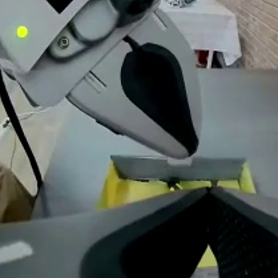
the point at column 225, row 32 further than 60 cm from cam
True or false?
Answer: true
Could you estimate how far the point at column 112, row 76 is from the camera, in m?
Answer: 0.120 m
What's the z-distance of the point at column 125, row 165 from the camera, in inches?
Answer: 11.9 in
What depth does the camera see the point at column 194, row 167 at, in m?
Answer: 0.287 m
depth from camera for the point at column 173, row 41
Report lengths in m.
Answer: 0.139 m
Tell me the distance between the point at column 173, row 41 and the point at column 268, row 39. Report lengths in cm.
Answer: 107.7 cm
